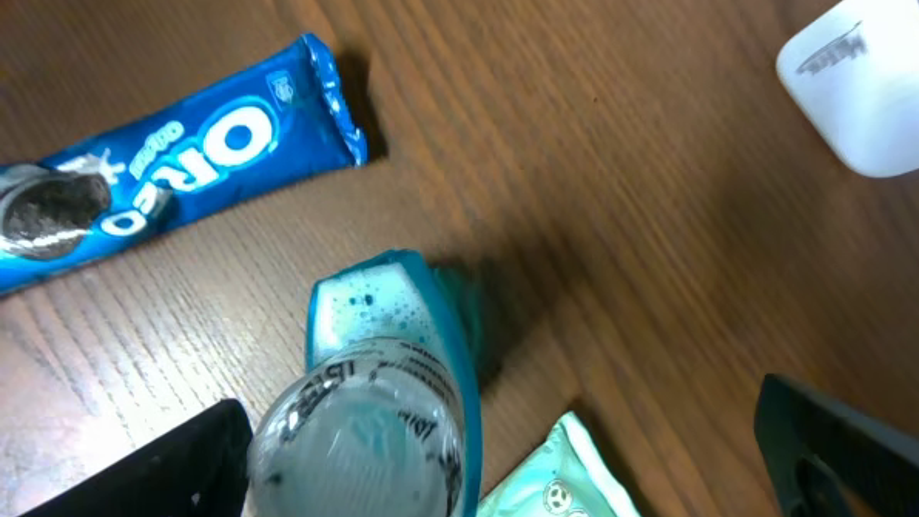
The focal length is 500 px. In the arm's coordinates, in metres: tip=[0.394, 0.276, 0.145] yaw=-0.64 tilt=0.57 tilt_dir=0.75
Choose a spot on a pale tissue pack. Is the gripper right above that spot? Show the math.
Pale tissue pack: pixel (560, 491)
Where the gripper would land: (455, 361)
Error right in the picture ≈ 0.046 m
Error up in the picture ≈ -0.055 m
Picture right, in the arm's axes = (cos(yaw), sin(yaw)) = (cos(-0.64), sin(-0.64)) = (0.802, -0.597)
Picture up, in the arm's axes = (-sin(yaw), cos(yaw)) = (0.597, 0.802)
Move = error right × picture right + error up × picture up = 0.046 × (0.802, -0.597) + (-0.055) × (0.597, 0.802) = (0.004, -0.072) m
Goal = tip + move = (0.394, 0.276) + (0.004, -0.072) = (0.398, 0.204) m
Distance to move = √(0.004² + (-0.072)²) = 0.072 m
Lined up (within 0.02 m)? 0.072 ≥ 0.02, so no
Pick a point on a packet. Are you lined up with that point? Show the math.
Packet: pixel (262, 131)
Where the gripper would land: (455, 361)
Error right in the picture ≈ -0.086 m
Error up in the picture ≈ 0.099 m
Picture right, in the arm's axes = (cos(yaw), sin(yaw)) = (cos(-0.64), sin(-0.64)) = (0.802, -0.597)
Picture up, in the arm's axes = (-sin(yaw), cos(yaw)) = (0.597, 0.802)
Move = error right × picture right + error up × picture up = -0.086 × (0.802, -0.597) + 0.099 × (0.597, 0.802) = (-0.010, 0.131) m
Goal = tip + move = (0.394, 0.276) + (-0.010, 0.131) = (0.384, 0.407) m
Distance to move = √((-0.010)² + 0.131²) = 0.131 m
Lined up (within 0.02 m)? 0.131 ≥ 0.02, so no
